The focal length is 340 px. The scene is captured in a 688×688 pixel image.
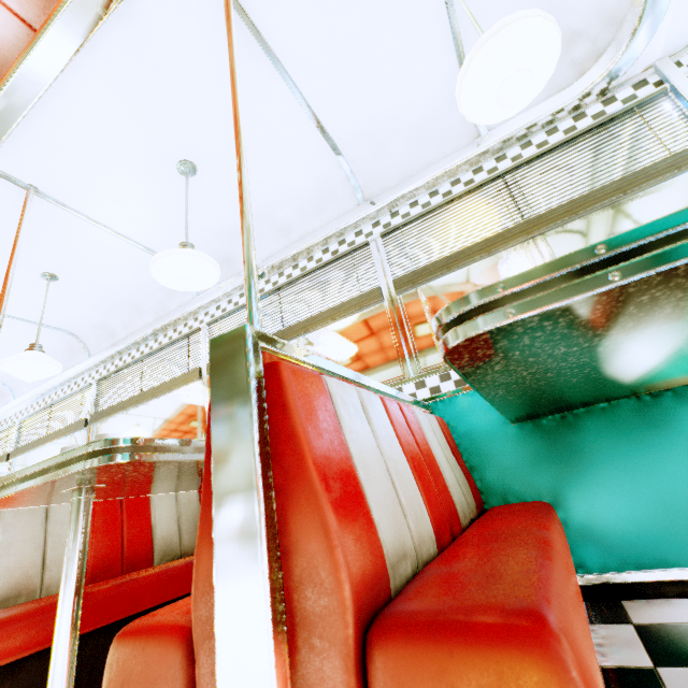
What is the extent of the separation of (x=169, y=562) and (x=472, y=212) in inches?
123

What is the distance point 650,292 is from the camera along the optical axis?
1.68 ft

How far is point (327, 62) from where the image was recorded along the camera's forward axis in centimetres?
215

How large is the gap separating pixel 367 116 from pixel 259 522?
274cm

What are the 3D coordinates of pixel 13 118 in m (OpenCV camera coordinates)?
(-1.97, -1.34, 2.04)

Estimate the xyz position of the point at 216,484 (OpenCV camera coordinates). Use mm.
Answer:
(-283, 312, 765)

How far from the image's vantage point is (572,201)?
6.95ft

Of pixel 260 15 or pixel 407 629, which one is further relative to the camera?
pixel 260 15

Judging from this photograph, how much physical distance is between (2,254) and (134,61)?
2.28 metres

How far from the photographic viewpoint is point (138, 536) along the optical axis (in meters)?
2.20

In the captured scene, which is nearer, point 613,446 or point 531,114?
point 613,446

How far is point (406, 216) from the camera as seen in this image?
272 cm

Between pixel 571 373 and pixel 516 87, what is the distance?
120 centimetres

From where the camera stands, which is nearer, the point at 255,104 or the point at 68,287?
the point at 255,104

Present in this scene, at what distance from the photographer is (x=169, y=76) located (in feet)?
6.80

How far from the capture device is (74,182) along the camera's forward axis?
2.57 metres

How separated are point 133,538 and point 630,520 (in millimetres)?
2774

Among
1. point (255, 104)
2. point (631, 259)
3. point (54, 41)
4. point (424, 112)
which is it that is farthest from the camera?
point (424, 112)

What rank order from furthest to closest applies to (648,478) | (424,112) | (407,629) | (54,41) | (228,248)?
(228,248)
(424,112)
(54,41)
(648,478)
(407,629)

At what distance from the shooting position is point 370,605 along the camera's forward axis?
656mm

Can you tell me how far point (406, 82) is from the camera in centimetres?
234

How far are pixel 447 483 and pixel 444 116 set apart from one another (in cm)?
252

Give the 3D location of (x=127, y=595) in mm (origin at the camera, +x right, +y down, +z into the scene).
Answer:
(-1095, 1269, 1739)
